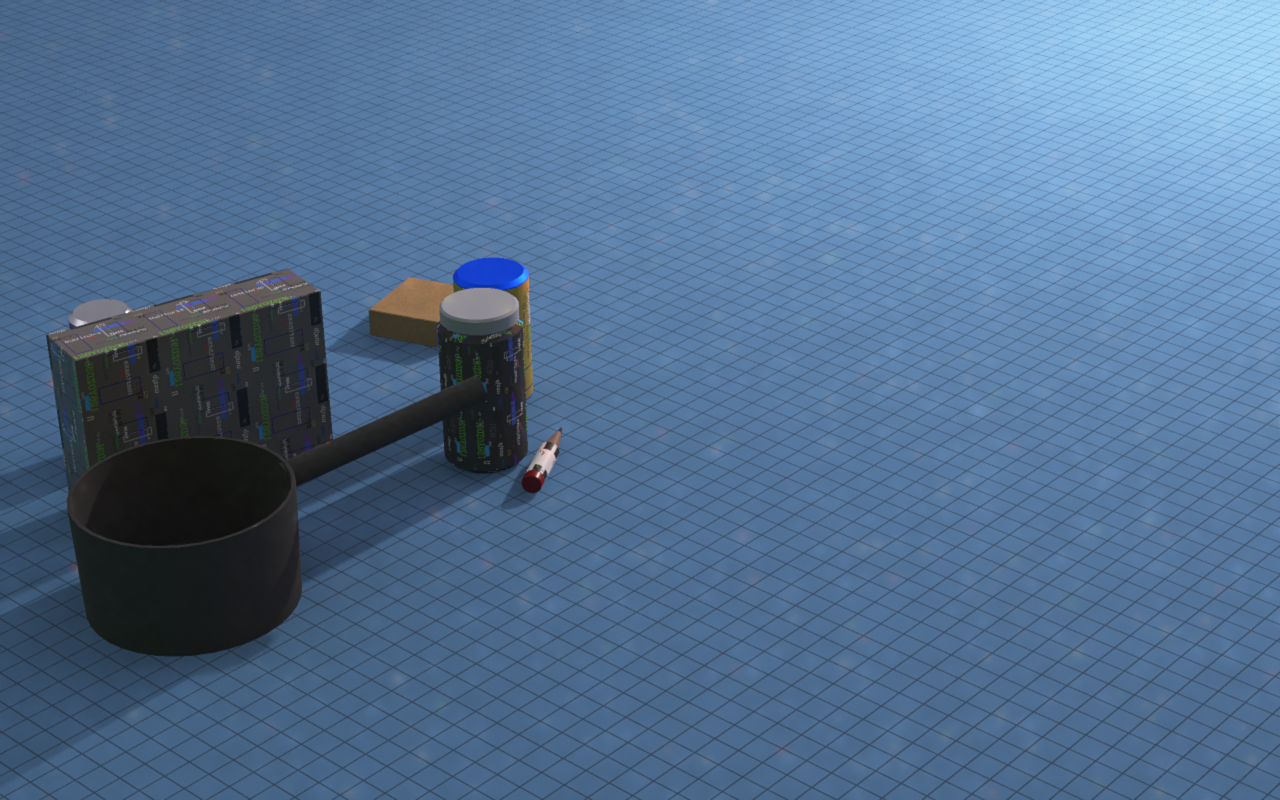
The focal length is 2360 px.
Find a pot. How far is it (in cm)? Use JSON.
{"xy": [206, 506], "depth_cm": 187.2}
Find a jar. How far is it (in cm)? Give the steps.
Pixel: (498, 363)
Opposite edges: (477, 288), (488, 473)
Size in the image = √((488 − 477)² + (473 − 288)²) = 185 px
Actual size ≈ 15.6 cm
Distance from the camera = focal length × actual size / size in the image = 2360 × 15.6 / 185 = 199.0 cm
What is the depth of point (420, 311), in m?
2.204
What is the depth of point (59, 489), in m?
1.969
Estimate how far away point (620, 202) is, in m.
2.501
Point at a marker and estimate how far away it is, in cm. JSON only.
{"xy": [542, 464], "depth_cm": 196.2}
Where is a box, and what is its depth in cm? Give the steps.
Pixel: (196, 372)
Opposite edges: (55, 397), (325, 358)
Size in the image = √((325 − 55)² + (397 − 358)²) = 273 px
Actual size ≈ 22.2 cm
Distance from the camera = focal length × actual size / size in the image = 2360 × 22.2 / 273 = 191.9 cm
